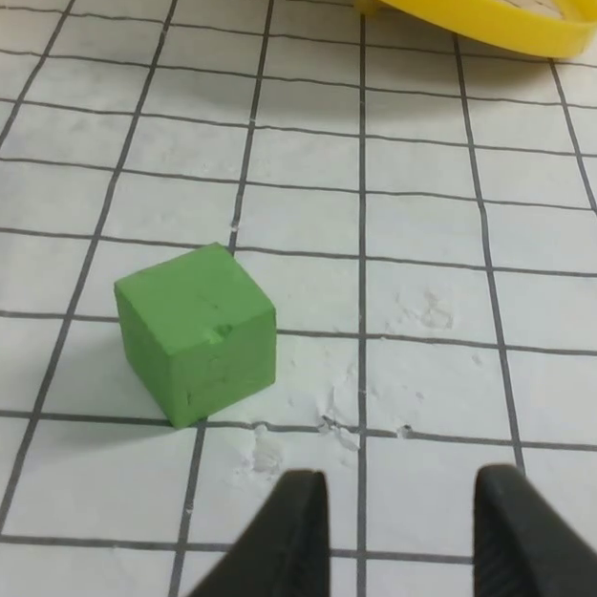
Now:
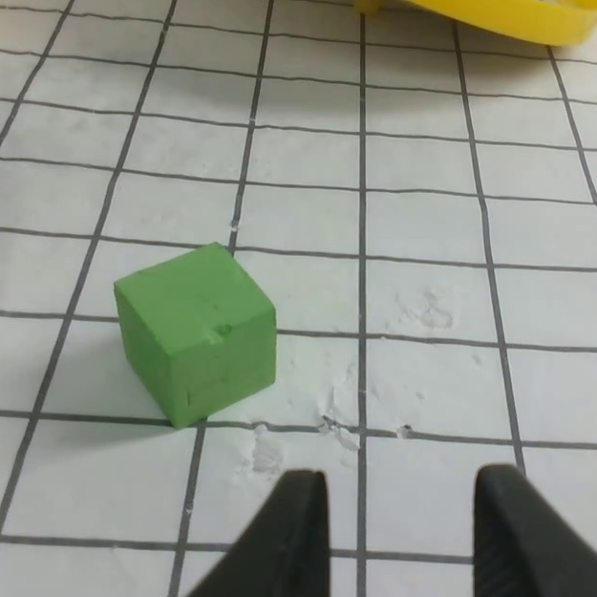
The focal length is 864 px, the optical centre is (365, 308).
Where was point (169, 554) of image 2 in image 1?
[169, 554]
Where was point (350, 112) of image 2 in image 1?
[349, 114]
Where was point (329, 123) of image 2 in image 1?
[328, 125]
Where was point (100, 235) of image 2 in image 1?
[100, 235]
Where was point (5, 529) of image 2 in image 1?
[5, 529]
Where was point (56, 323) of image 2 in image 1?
[57, 323]
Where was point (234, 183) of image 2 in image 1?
[234, 184]
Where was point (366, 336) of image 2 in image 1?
[366, 337]
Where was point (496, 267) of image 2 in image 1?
[495, 270]
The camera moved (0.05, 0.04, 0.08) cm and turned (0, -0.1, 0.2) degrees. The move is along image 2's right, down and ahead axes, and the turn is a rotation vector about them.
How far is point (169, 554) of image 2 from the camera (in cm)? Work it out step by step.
Match in image 1: (169, 554)
Lens distortion: small
Without the rotation = (169, 554) rotated by (0, 0.1, -0.2) degrees = (171, 555)
Disparity in x = 171 − 169 = 2 px, too small to triangulate
Depth ≈ 22.6 cm
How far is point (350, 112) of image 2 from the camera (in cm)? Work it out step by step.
Match in image 1: (349, 114)
Lens distortion: small
Without the rotation = (349, 114) rotated by (0, 0.1, -0.2) degrees = (350, 114)
Disparity in y = 114 − 112 = 2 px, too small to triangulate
Depth ≈ 38.4 cm
